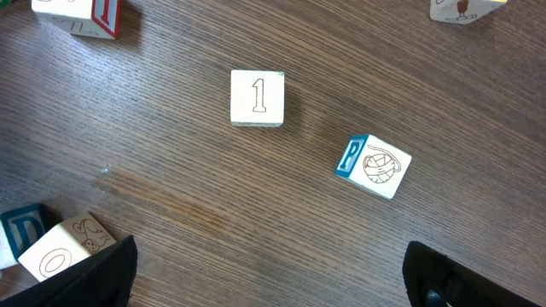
Q1. Which side of the small wooden cube near (78, 238) is its far side from the gripper, right or left, as the camera sees it?
A1. Left.

Q2. If you were aiming the camera, would you swing it left or right to put the small wooden cube near (78, 238) dead centre?
A2. Left.

Q3. After a horizontal flip of this photo, the airplane cube near (23, 225) would be on which side of the gripper: left or right?
A3. Right.

